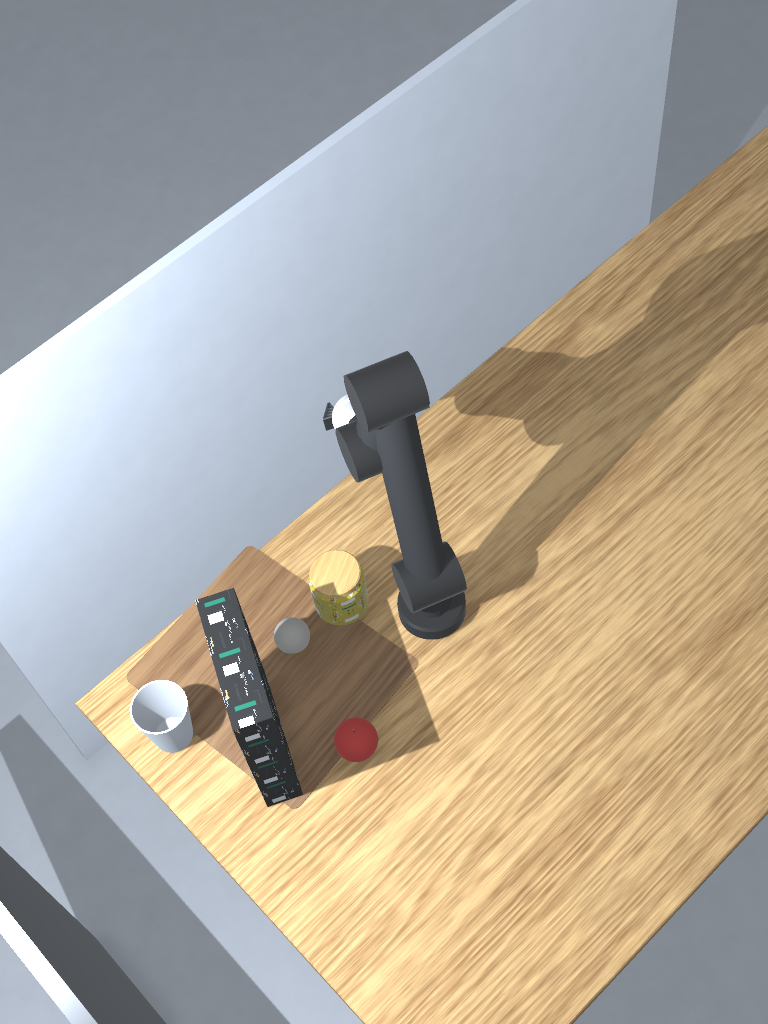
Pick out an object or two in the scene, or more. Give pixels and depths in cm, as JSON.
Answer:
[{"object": "ball", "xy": [291, 635], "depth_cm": 210.0}, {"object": "jar", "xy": [338, 587], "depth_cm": 207.9}]

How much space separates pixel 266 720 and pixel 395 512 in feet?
1.186

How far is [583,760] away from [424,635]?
31.0 cm

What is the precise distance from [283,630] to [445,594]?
260 mm

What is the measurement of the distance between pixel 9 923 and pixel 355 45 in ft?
10.656

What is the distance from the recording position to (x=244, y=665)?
1.807 meters

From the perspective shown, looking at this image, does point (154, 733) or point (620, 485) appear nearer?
point (154, 733)

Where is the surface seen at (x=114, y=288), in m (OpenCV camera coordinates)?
(-0.732, -0.607, 3.698)

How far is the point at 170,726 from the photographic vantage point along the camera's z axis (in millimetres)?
2091

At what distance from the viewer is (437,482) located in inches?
90.12

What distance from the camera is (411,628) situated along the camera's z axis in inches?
83.65

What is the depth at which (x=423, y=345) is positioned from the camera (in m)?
2.923

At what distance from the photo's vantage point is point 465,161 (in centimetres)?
259.9

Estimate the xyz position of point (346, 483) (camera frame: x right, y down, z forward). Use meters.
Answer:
(-0.063, -0.048, 2.302)

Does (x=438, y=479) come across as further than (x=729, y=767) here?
Yes

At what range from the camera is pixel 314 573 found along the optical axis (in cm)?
209.5

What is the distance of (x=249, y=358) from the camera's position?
249.2cm

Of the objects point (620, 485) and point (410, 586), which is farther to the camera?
point (620, 485)
